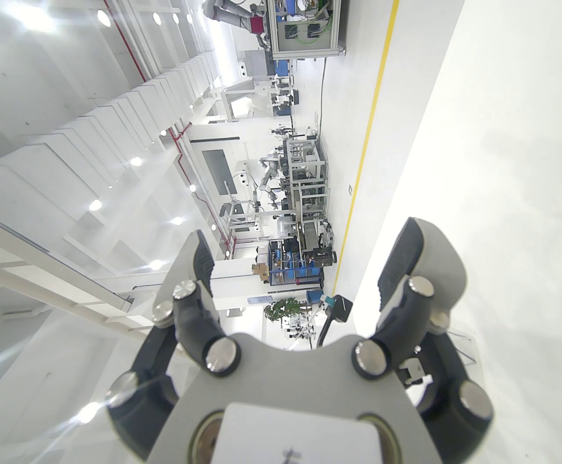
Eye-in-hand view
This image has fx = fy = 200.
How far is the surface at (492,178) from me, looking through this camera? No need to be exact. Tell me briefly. 22 cm.
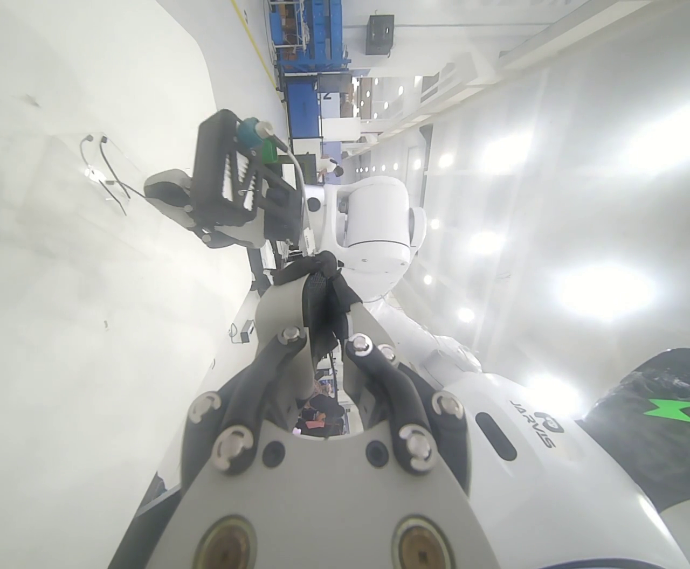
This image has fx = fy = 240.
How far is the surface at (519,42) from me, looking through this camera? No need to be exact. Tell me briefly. 382 cm.
